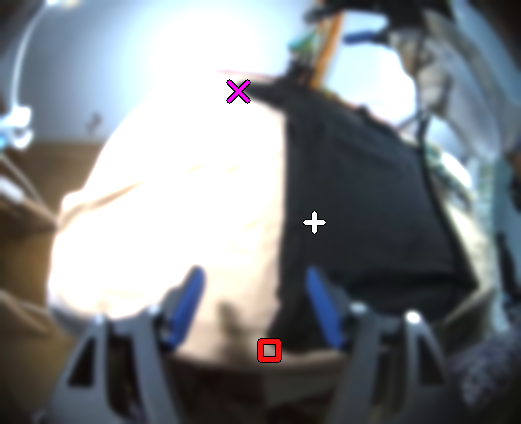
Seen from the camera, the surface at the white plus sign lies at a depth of 17.4 centimetres.
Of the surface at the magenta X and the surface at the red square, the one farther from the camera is the surface at the magenta X.
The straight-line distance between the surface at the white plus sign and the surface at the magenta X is 31.2 centimetres.
